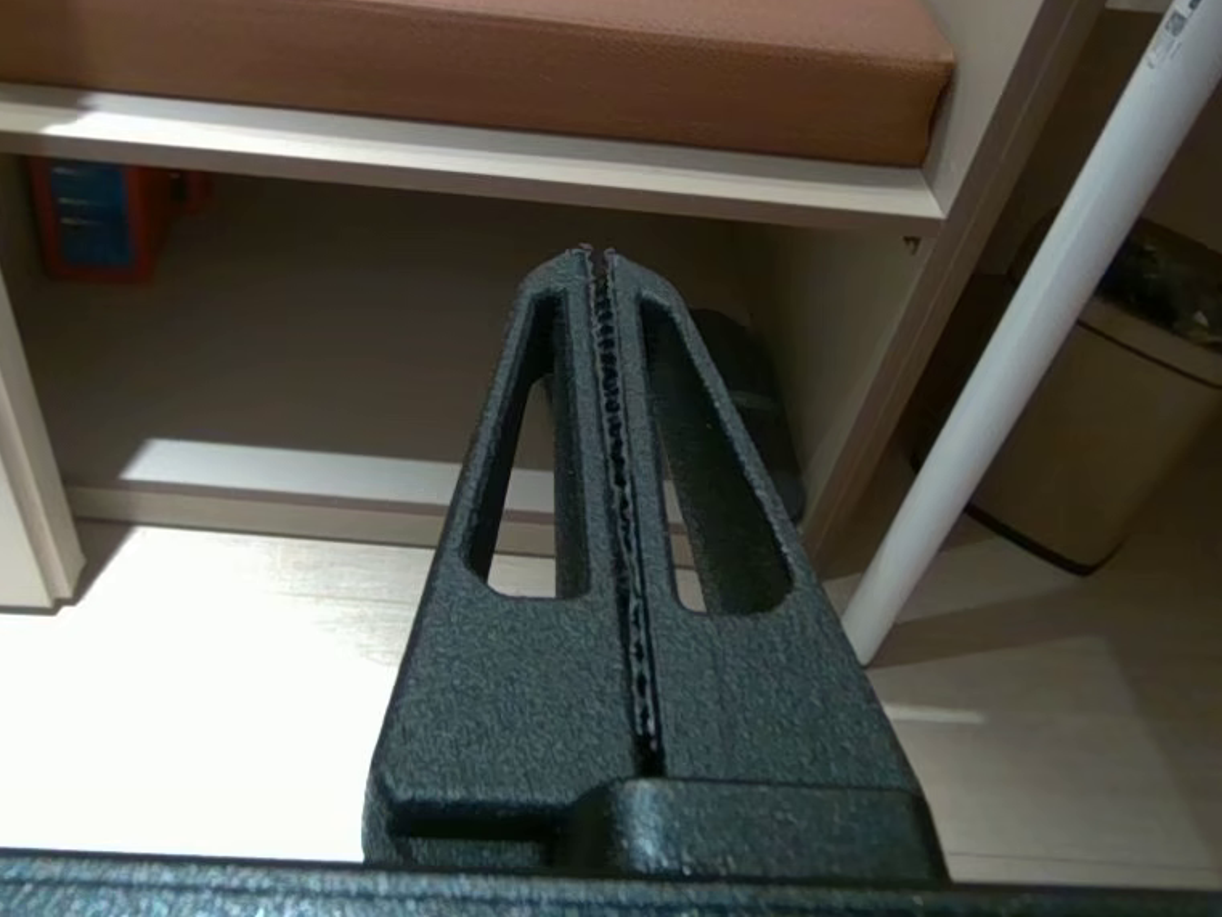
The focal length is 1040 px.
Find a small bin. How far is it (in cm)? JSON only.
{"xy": [1184, 317], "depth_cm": 81.5}
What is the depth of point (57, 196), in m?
1.019
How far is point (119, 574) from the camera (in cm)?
90.7
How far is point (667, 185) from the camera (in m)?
0.691
